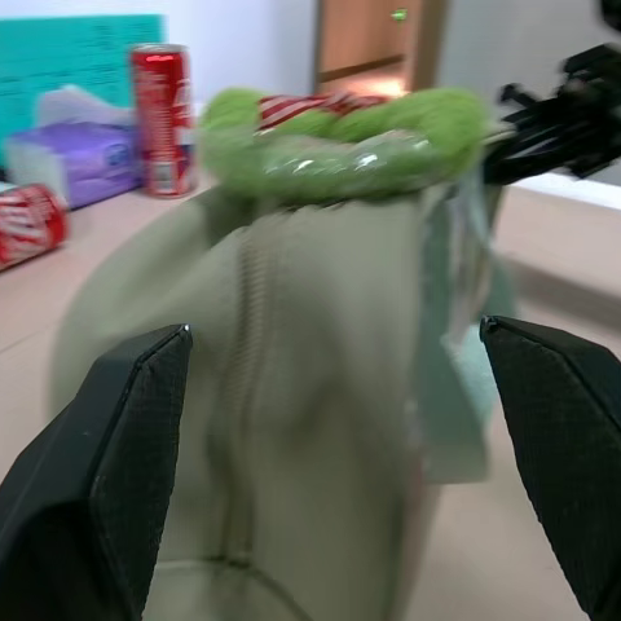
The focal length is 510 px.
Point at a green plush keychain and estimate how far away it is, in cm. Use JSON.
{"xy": [410, 142], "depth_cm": 12.4}
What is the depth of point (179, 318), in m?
0.11
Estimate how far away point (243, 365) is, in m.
0.11
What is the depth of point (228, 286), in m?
0.11
